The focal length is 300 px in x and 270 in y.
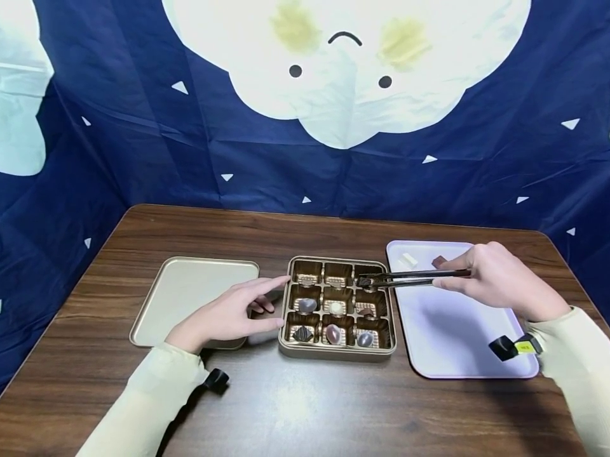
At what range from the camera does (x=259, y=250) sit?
0.64 m

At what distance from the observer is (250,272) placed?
58.6cm

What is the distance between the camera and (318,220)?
70.8cm

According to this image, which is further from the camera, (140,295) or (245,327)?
(140,295)

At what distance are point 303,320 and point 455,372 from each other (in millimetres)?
268

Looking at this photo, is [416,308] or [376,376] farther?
[416,308]

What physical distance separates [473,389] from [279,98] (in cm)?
60.7

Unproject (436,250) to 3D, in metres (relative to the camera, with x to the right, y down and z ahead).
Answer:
(0.291, 0.055, 0.646)

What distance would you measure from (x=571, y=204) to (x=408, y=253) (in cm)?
38.1

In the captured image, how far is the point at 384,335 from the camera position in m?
0.50

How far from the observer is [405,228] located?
27.53 inches

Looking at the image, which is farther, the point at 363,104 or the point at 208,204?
the point at 208,204

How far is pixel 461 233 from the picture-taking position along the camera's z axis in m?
0.70

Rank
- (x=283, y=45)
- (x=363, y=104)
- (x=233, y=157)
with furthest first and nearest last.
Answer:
1. (x=233, y=157)
2. (x=363, y=104)
3. (x=283, y=45)

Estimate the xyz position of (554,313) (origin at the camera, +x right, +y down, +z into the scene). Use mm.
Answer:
(282, 106, 323)

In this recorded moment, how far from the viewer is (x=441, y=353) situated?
0.50m

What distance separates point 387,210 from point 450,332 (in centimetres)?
30.2

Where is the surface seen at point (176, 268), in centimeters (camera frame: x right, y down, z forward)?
(-24.3, 8.4, 57.8)

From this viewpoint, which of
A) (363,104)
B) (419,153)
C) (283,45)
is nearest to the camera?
(283,45)

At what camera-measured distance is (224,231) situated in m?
0.68

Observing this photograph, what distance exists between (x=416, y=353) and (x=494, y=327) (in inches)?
6.82

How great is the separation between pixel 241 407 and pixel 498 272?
0.41 m

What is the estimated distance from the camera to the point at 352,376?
474 millimetres
